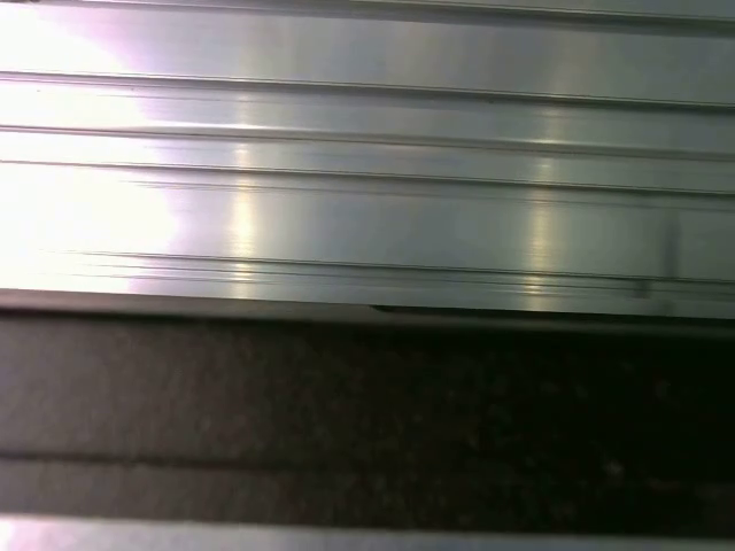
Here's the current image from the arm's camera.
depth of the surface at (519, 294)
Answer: About 21.2 cm.
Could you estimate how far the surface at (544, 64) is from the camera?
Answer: Depth: 20.0 cm.
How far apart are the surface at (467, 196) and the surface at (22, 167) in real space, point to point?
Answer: About 20.3 cm.
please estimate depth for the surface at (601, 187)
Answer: I'd estimate 20.3 cm.
